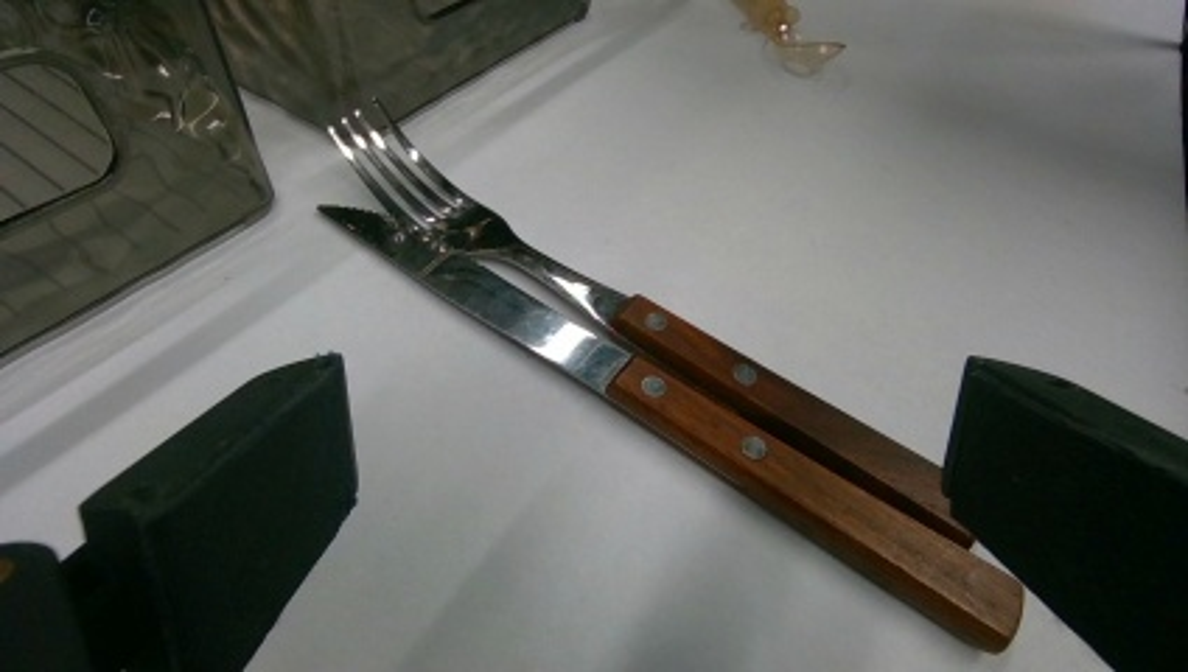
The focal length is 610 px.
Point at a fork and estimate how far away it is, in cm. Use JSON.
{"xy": [421, 200], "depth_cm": 19.2}
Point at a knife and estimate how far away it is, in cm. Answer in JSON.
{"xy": [926, 569], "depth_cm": 12.7}
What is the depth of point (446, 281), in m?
0.170
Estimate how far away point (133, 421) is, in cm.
13.8
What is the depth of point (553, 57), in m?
0.261
